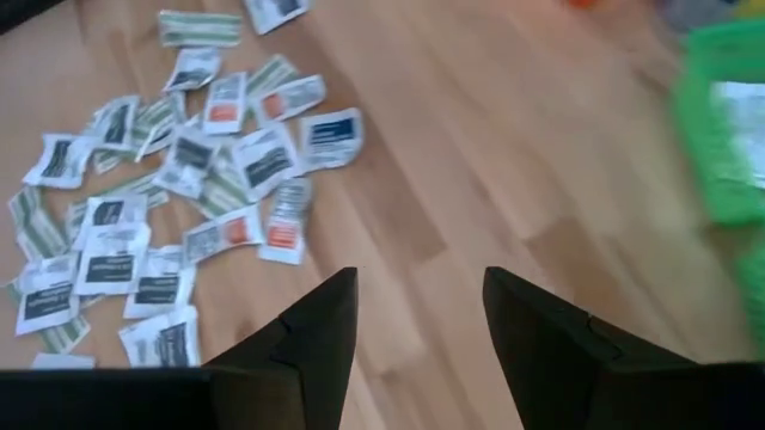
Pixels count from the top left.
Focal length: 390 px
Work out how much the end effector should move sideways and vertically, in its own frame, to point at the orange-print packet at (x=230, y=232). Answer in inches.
The in-plane displacement from the gripper axis to the orange-print packet at (x=230, y=232) amounts to 5.1 in left and 2.4 in down.
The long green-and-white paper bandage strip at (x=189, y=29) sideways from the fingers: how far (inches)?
To line the gripper up with the long green-and-white paper bandage strip at (x=189, y=29), it needs to move 7.9 in left.
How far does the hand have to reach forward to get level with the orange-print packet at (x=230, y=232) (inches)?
In the pointing direction, the distance still to close between the jaws and the orange-print packet at (x=230, y=232) is 6.8 in.
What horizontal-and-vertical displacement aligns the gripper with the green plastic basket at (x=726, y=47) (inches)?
For a straight-on approach to the green plastic basket at (x=726, y=47), shift the end effector 7.3 in right and 2.7 in up.
